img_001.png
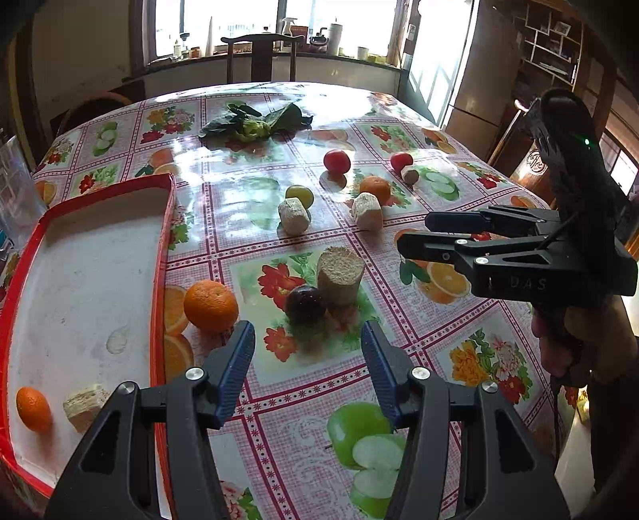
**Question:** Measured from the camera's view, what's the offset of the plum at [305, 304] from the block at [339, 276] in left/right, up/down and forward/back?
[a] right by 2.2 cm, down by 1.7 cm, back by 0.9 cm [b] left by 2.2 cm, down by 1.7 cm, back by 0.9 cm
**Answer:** [b] left by 2.2 cm, down by 1.7 cm, back by 0.9 cm

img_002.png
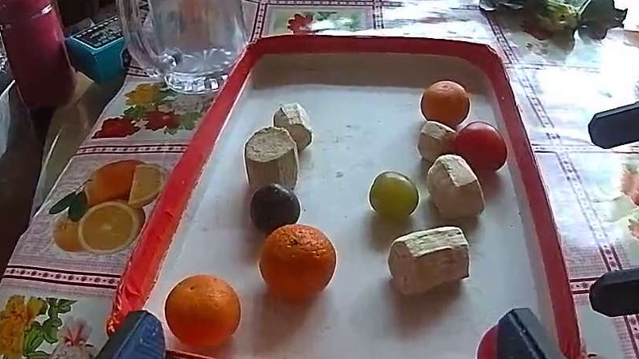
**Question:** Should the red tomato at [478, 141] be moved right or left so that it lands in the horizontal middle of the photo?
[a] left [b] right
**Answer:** [a] left

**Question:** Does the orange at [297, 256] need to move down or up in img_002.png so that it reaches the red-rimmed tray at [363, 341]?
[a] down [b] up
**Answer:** [a] down

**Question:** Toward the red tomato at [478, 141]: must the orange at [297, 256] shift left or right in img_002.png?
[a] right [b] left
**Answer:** [a] right

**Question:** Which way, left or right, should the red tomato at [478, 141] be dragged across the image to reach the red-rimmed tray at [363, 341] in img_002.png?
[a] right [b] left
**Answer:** [b] left

